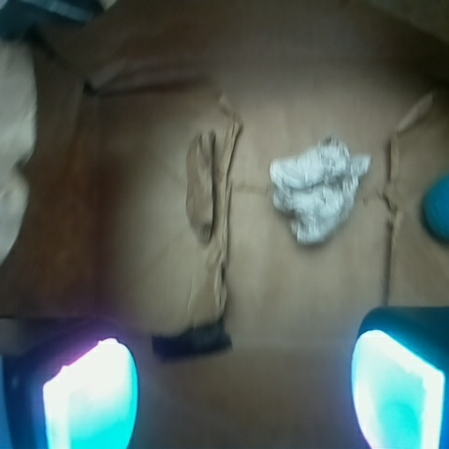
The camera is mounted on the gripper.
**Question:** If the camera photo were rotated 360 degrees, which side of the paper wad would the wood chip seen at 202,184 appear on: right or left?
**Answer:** left

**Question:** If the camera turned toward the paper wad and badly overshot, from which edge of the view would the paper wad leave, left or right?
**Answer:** left

